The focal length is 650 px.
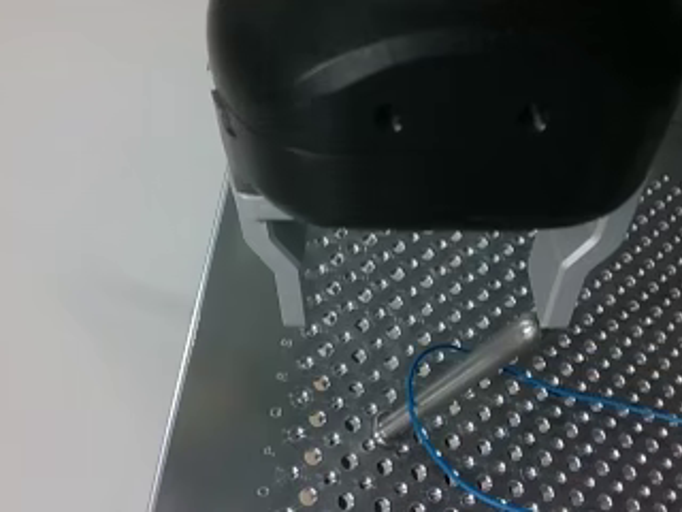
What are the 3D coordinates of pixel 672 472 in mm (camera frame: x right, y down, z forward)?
(211, 138, 399)

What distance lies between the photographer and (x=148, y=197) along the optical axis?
38.5cm

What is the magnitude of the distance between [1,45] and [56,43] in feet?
0.10

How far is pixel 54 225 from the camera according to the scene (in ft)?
1.18

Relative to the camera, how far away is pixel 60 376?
326 mm

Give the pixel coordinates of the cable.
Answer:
(423, 434)

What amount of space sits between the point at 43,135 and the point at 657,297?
1.382ft

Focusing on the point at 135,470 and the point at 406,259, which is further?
the point at 406,259

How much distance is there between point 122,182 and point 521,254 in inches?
10.28

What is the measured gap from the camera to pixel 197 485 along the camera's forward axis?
317mm

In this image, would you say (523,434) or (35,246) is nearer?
(35,246)

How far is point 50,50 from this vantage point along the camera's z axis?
410mm

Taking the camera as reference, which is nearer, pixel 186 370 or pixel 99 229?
pixel 186 370

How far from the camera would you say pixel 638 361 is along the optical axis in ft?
1.42

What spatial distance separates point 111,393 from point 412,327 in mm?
171

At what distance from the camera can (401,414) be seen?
326 mm

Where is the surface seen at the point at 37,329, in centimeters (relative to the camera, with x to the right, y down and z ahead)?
(-15.1, 3.7, 33.3)

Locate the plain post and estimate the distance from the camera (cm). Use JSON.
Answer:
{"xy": [457, 374], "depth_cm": 26.9}

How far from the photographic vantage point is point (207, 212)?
39.3 cm
